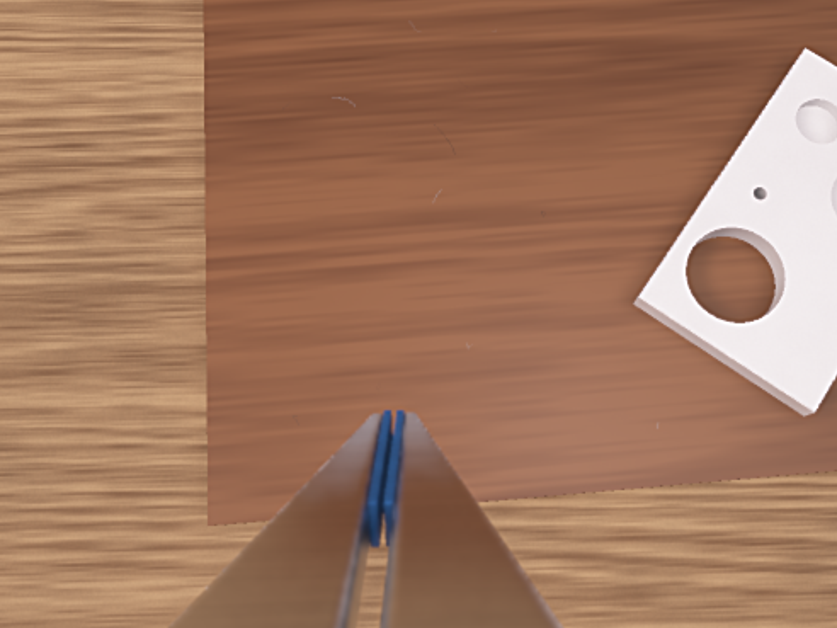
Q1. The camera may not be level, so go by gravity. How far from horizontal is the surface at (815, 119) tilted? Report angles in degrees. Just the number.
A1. 0

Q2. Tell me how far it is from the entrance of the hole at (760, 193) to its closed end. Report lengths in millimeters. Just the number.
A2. 7

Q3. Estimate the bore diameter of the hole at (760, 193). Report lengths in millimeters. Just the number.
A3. 5

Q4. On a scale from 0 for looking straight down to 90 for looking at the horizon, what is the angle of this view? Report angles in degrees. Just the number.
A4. 15

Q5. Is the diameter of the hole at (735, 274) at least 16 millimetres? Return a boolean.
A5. true

